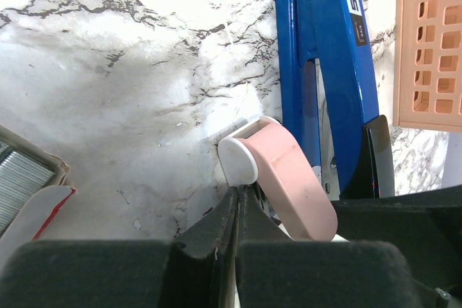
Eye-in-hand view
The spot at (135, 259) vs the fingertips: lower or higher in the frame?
In the frame, the spot at (135, 259) appears lower than the fingertips.
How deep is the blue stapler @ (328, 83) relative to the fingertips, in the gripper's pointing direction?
Still 4.5 centimetres.
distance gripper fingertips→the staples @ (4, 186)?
roughly 9.5 centimetres
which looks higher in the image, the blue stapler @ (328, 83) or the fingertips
The blue stapler @ (328, 83) is higher in the image.
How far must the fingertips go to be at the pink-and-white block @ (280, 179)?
Around 3.3 centimetres to the pink-and-white block @ (280, 179).
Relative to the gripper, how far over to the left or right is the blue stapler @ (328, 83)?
Roughly 4.8 centimetres to the right for the blue stapler @ (328, 83).
